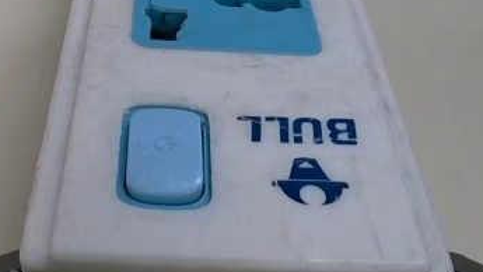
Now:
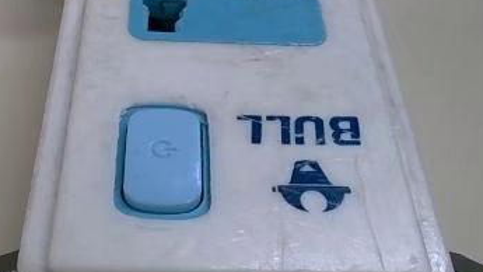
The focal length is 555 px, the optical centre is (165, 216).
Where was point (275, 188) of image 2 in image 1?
moved
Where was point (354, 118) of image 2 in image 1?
moved
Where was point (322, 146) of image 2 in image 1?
moved
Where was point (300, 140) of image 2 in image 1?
moved
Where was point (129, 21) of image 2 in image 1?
moved
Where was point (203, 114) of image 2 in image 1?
moved
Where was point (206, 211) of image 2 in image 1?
moved
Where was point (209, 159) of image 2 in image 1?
moved
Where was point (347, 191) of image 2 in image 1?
moved
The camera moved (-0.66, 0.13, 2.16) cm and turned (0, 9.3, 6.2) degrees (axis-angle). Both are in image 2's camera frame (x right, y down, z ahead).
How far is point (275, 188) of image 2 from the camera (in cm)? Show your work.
Match in image 1: it moved, so can't triangulate
Estimated depth ≈ 7.6 cm
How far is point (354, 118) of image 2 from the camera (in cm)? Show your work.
Match in image 1: it moved, so can't triangulate
Estimated depth ≈ 8.3 cm
